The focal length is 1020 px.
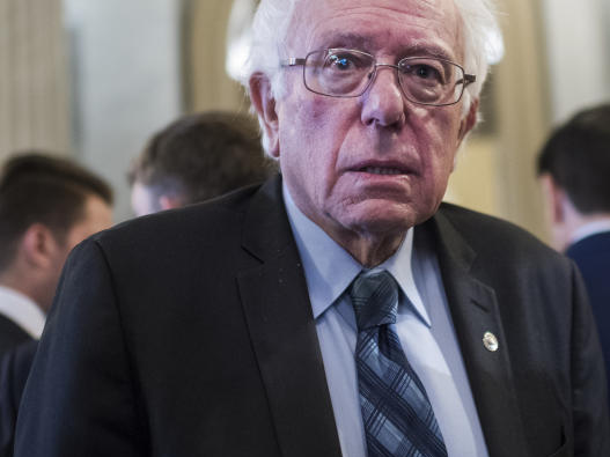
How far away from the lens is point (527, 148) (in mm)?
10412

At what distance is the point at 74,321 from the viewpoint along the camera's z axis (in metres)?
1.74

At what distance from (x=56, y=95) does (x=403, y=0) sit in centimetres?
439

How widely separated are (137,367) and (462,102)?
890 mm

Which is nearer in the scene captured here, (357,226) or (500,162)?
(357,226)

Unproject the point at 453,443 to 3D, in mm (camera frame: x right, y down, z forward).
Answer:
(258, 375, 1780)

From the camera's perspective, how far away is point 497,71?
1055cm

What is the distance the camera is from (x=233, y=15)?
1096cm

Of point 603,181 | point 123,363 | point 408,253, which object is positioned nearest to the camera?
point 123,363

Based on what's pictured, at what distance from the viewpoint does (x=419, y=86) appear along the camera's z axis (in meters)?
1.98

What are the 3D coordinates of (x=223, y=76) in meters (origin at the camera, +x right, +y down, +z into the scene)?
(-0.85, -1.60, 10.84)

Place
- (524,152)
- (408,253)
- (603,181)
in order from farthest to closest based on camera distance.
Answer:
(524,152)
(603,181)
(408,253)

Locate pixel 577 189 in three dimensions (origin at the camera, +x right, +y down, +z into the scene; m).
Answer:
(0.81, -0.12, 3.01)

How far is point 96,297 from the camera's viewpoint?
5.72 ft

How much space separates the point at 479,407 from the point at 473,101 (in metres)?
0.74

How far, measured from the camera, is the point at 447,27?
6.73 feet

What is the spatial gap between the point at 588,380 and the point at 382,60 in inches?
29.5

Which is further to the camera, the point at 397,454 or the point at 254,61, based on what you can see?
the point at 254,61

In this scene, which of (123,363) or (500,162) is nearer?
(123,363)

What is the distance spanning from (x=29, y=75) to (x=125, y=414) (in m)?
4.54

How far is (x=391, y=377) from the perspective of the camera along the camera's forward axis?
179cm

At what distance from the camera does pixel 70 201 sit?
11.4 feet

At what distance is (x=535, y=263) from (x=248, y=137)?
1.15 metres
